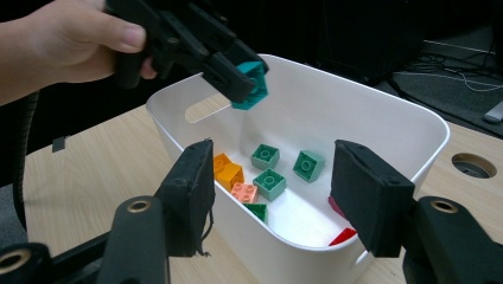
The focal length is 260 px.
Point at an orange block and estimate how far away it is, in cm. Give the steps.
Pixel: (243, 192)
Edges: (232, 191), (257, 195)
Span in pixels = √((257 - 232)² + (195 - 191)²) = 25 px
True span ≈ 3.4 cm
Depth = focal length × true span / span in pixels = 260 × 3.4 / 25 = 35.4 cm
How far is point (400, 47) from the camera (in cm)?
167.0
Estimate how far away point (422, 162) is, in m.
0.23
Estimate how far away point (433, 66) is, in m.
1.84
